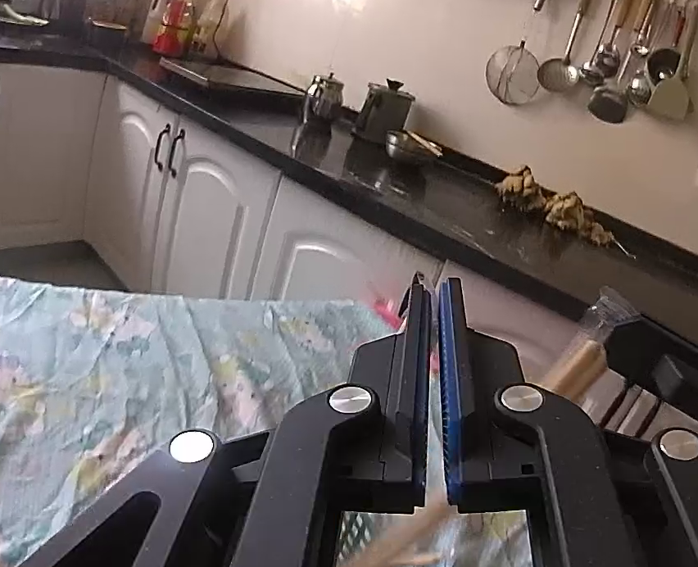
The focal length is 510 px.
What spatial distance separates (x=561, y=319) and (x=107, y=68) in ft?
4.638

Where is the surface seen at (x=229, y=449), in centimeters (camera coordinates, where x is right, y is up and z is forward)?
(-2.0, -2.8, 8.0)

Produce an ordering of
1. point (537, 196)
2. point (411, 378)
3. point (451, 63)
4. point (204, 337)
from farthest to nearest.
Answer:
point (451, 63), point (537, 196), point (204, 337), point (411, 378)

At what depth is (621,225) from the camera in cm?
111.9

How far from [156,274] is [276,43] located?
907 millimetres

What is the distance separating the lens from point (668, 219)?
106.0 cm

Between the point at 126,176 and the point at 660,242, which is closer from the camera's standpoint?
the point at 660,242

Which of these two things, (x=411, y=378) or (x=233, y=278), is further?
(x=233, y=278)

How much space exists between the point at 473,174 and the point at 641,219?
46.8 cm

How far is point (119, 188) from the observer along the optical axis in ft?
4.603

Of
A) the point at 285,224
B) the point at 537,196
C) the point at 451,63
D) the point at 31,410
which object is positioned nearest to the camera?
the point at 31,410

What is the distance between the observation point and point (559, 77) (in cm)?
111.9

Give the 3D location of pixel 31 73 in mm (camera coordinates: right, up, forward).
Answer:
(-940, 531, 1152)

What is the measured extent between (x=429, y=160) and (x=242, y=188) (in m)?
0.448

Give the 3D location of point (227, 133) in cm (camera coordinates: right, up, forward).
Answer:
(-27.3, 31.6, 105.4)

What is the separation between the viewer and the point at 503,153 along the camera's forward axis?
126.8cm

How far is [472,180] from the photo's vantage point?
125.7 cm

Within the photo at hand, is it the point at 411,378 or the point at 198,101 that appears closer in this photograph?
the point at 411,378

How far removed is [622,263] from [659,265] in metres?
0.158

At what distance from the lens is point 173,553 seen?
0.058m

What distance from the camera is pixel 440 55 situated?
1307mm

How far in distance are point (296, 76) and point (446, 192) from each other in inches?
33.37

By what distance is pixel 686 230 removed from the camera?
3.412 feet
